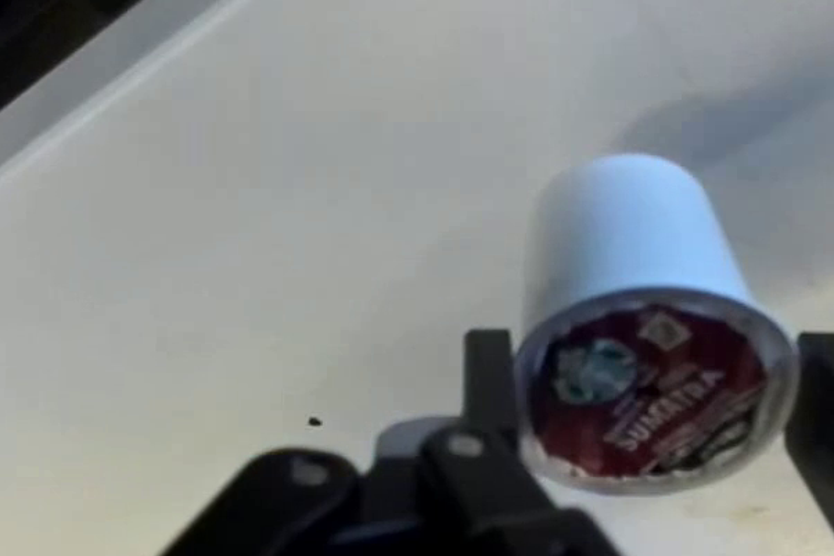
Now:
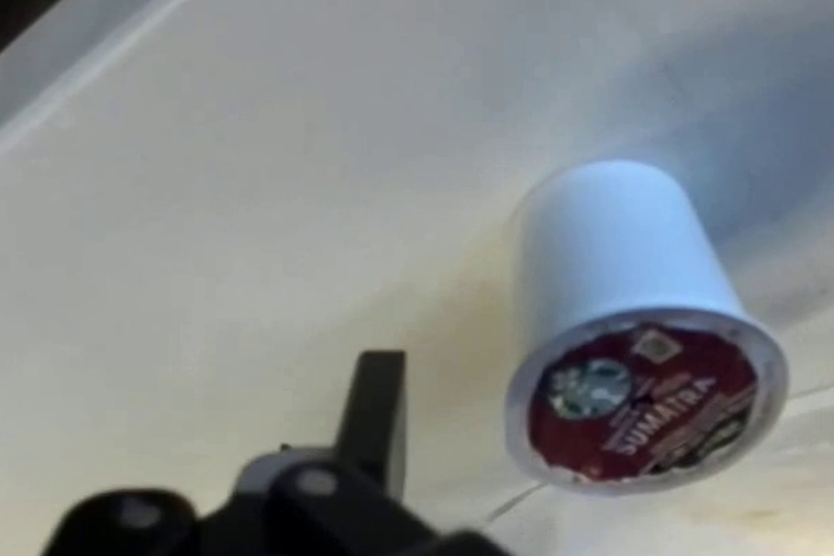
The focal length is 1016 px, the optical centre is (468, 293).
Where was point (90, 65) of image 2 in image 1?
[184, 40]
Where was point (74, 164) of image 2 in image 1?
[158, 131]
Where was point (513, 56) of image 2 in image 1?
[550, 49]
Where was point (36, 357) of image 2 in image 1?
[98, 318]
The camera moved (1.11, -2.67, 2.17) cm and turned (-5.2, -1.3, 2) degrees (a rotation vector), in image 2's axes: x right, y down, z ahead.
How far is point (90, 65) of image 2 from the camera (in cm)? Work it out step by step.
Match in image 1: (184, 40)
Lens distortion: small
With the camera's turn undone = (184, 40) rotated by (5.2, 1.3, -2) degrees = (191, -49)
Disparity in y = -49 - 65 = -114 px
Pixels from centre = -49 - 293 = -342 px
Depth = (focal length · move down - pixels from centre · move ahead) / disparity = (1016 · (-2.67) - (-342) · 2.17) / (-114) = (-2712.72 - (-742.14)) / (-114) = -1970.58 / (-114) = 17.3 cm
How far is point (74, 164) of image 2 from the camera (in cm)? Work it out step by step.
Match in image 1: (158, 131)
Lens distortion: small
With the camera's turn undone = (158, 131) rotated by (5.2, 1.3, -2) degrees = (170, 47)
Disparity in y = 47 - 164 = -117 px
Pixels from centre = 47 - 293 = -246 px
Depth = (focal length · move down - pixels from centre · move ahead) / disparity = (1016 · (-2.67) - (-246) · 2.17) / (-117) = (-2712.72 - (-533.82)) / (-117) = -2178.9 / (-117) = 18.6 cm
